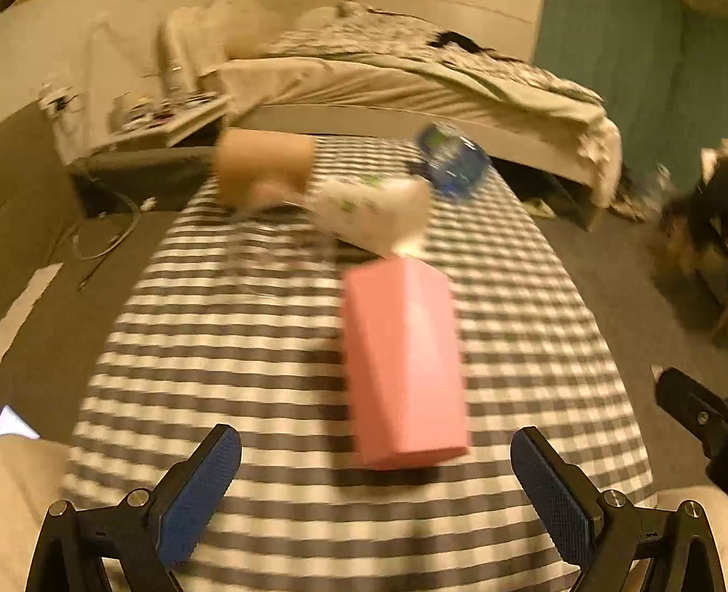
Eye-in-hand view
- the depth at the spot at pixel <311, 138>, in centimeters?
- It's about 28.2cm away.
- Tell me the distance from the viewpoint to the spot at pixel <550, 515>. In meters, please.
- It's 0.068m away.
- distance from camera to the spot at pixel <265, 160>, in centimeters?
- About 26.5cm from the camera.
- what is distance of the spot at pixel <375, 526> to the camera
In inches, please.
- About 5.0in from the camera.
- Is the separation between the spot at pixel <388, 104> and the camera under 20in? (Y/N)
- N
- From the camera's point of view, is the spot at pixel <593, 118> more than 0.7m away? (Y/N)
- Y
